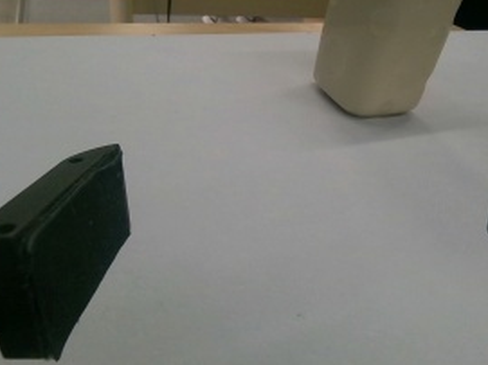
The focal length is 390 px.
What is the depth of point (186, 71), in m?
0.366
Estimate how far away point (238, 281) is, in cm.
18.7
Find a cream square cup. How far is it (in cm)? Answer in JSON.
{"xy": [391, 8], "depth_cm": 27.7}
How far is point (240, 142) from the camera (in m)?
0.283
